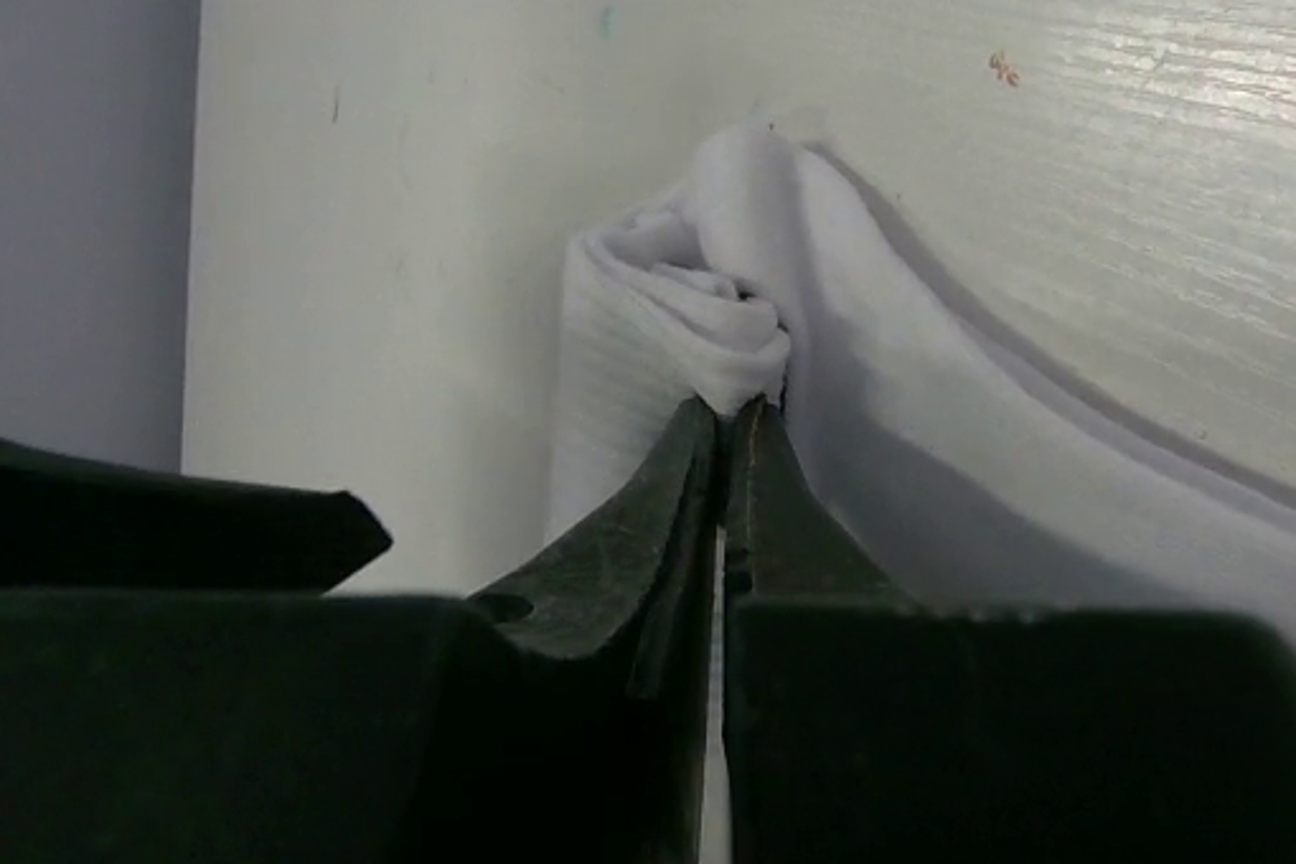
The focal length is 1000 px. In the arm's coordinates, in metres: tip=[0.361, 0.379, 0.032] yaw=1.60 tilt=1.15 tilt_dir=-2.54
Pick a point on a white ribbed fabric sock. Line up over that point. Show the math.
White ribbed fabric sock: pixel (987, 484)
Going straight down, the gripper lands at: (803, 419)
Error right in the picture ≈ 0.035 m
Error up in the picture ≈ -0.006 m
Picture right, in the arm's axes = (cos(yaw), sin(yaw)) = (cos(1.60), sin(1.60)) = (-0.029, 1.000)
Picture up, in the arm's axes = (-sin(yaw), cos(yaw)) = (-1.000, -0.029)
Move = error right × picture right + error up × picture up = 0.035 × (-0.029, 1.000) + (-0.006) × (-1.000, -0.029) = (0.005, 0.035) m
Target = tip + move = (0.361, 0.379) + (0.005, 0.035) = (0.366, 0.414) m
Length of the move = √(0.005² + 0.035²) = 0.035 m
Lined up already (within 0.02 m)? 0.035 ≥ 0.02, so no
